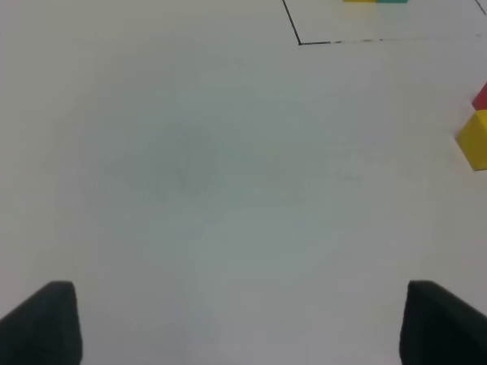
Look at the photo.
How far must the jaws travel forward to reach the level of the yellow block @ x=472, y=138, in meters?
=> 0.311m.
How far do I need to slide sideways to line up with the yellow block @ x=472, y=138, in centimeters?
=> Right by 20.9cm.
